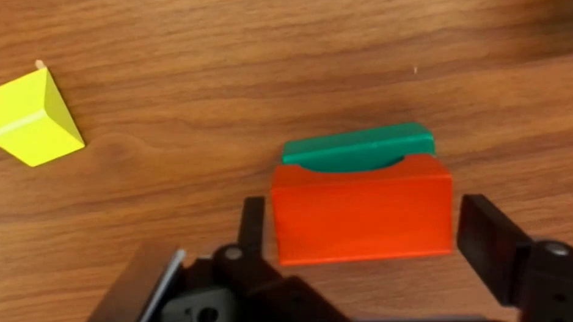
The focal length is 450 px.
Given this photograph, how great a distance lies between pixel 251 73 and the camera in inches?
7.90

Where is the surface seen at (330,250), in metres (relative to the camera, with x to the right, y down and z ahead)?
(0.016, 0.032, 0.160)

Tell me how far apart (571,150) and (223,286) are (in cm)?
17.1

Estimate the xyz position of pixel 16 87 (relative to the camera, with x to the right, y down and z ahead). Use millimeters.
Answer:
(-121, -33, 202)

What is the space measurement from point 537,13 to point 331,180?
11.6cm

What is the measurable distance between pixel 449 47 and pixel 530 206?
0.271 feet

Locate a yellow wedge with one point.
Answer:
(35,119)

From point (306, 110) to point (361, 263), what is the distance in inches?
3.14

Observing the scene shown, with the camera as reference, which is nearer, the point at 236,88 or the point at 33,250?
the point at 236,88

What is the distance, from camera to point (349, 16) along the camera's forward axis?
7.61 inches

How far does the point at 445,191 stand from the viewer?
15.3cm

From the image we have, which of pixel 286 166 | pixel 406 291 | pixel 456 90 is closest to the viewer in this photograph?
pixel 286 166

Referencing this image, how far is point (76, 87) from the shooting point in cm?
20.7

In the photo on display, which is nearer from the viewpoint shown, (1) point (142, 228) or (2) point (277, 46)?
(2) point (277, 46)

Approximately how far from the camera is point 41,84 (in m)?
0.198

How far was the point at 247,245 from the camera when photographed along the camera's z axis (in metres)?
0.123

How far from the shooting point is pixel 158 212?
218 mm

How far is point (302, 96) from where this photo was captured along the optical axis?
7.95 inches
